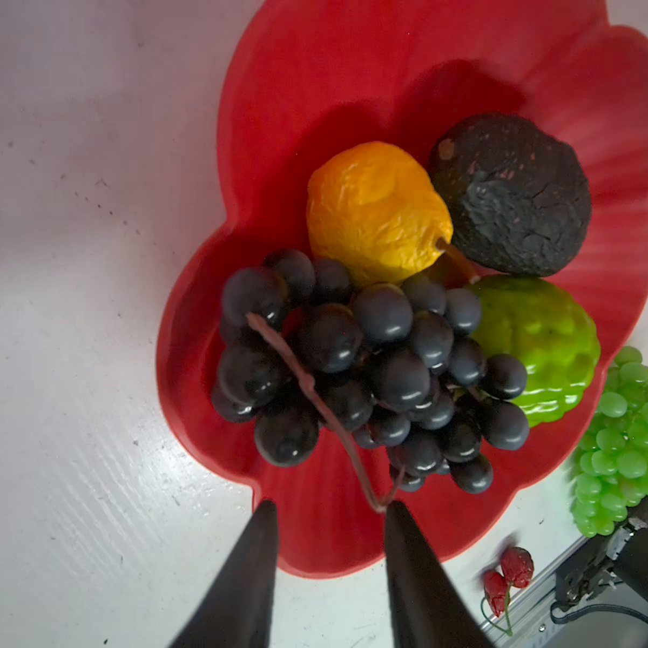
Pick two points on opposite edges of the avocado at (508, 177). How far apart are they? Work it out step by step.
Physical size ~ 7.1 cm
Edges: (487, 113), (541, 276)
Size in pixels = sqrt((541 - 487)**2 + (276 - 113)**2) = 172 px
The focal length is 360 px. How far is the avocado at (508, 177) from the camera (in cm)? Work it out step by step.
Distance = focal length * physical size / size in pixels = 360 * 7.1 / 172 = 14.9 cm
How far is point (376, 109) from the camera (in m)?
0.146
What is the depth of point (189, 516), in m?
0.181
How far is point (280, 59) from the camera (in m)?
0.101
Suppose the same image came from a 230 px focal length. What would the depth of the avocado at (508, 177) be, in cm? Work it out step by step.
Distance = focal length * physical size / size in pixels = 230 * 7.1 / 172 = 9.5 cm
